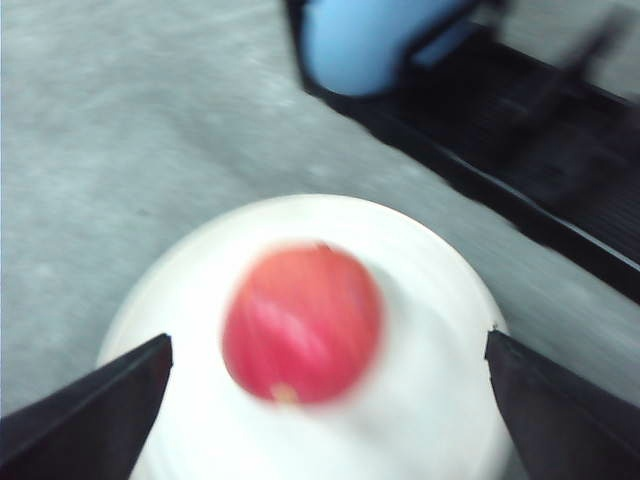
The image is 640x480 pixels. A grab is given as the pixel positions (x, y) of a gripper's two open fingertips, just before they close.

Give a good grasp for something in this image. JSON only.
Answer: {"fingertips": [[218, 375], [386, 284]]}

